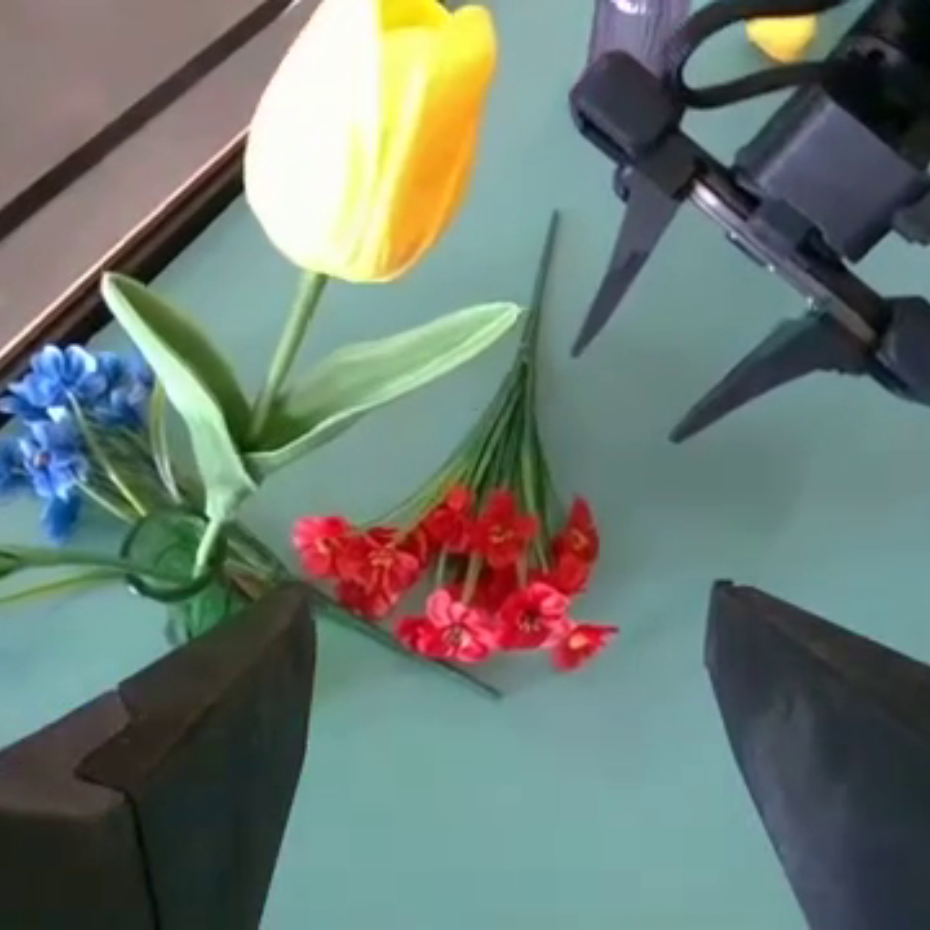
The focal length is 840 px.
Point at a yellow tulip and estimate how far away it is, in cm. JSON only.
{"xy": [373, 99], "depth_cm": 11.9}
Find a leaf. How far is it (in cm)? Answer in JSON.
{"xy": [373, 373], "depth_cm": 19.5}
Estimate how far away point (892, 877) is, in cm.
7.1
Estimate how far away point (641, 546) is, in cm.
41.9
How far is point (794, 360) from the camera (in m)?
0.320
